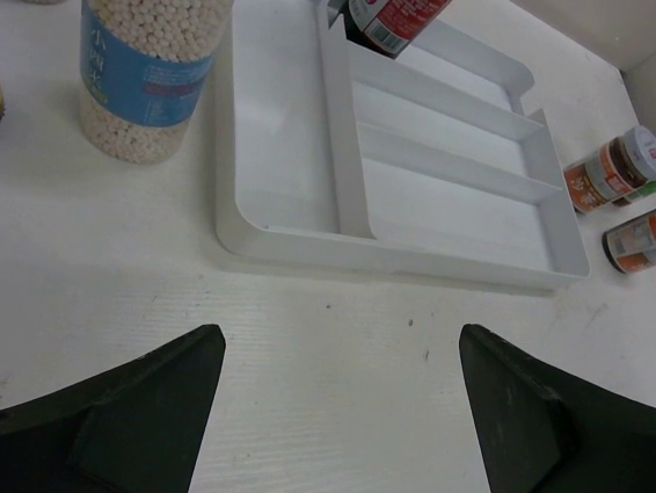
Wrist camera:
the tray at (430, 203) offset left or right of the jaws: 72 millimeters right.
the blue label at (145, 89) from gripper fingertips: 164 millimeters.
sensor-to-tray at (430, 203) distance: 400 millimeters.
